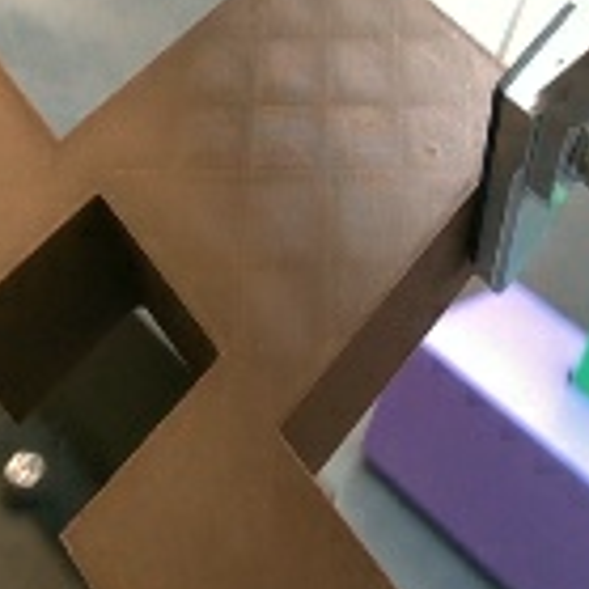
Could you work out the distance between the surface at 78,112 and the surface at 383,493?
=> about 0.264 m
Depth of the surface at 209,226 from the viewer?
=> about 0.120 m
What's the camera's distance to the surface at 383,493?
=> about 0.294 m
